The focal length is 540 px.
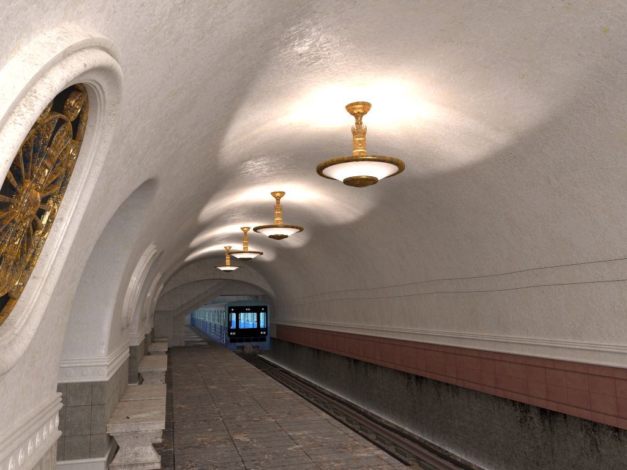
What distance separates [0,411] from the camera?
6.95 feet

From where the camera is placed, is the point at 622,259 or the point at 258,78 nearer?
the point at 258,78

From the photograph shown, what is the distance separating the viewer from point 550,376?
726 cm

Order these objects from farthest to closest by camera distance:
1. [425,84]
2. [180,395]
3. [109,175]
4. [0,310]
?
[180,395] > [425,84] > [109,175] > [0,310]

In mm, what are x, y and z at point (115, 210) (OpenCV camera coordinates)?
(-1363, -171, 3737)

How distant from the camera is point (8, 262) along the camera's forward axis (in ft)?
5.91

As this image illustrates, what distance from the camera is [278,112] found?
5.89 meters

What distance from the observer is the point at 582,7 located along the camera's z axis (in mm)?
4053

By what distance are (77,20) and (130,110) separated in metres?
1.11

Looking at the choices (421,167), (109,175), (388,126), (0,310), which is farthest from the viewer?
(421,167)

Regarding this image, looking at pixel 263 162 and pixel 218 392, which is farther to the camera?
pixel 218 392

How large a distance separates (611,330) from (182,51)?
573 cm

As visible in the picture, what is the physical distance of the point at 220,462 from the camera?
20.1 ft

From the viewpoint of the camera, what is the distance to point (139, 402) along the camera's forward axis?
7.20m

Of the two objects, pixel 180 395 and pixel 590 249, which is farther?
pixel 180 395

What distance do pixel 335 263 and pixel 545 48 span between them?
1055 cm

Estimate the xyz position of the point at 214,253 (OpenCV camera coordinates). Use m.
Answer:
(-4.03, 0.74, 22.12)

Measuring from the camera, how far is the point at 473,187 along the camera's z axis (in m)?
7.45

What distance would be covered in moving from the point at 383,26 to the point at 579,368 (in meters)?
4.94

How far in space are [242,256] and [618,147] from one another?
11.2 meters

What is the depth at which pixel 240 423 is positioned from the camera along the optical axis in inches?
321

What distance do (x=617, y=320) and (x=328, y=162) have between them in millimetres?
3737

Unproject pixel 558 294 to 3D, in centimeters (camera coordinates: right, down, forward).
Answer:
(317, 77, 702)
